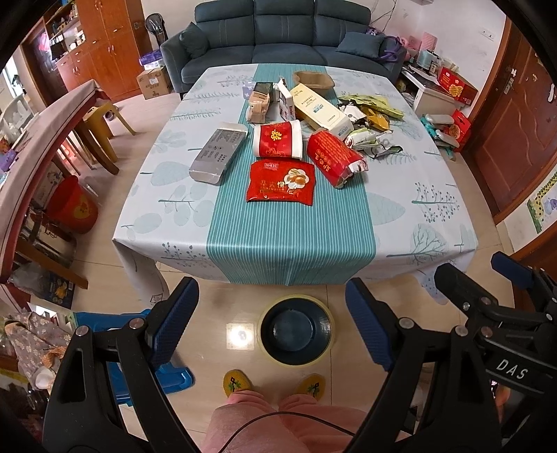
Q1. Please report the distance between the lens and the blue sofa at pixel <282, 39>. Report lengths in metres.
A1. 1.56 m.

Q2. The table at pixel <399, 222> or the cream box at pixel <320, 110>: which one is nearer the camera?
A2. The table.

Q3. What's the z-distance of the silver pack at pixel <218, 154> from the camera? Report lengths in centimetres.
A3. 33 cm.

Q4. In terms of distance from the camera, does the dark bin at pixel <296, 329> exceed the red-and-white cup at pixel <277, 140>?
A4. Yep.

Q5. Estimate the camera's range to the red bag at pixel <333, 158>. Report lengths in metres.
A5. 0.30 m.

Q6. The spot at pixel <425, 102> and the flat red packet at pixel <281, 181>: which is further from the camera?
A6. The spot at pixel <425, 102>.

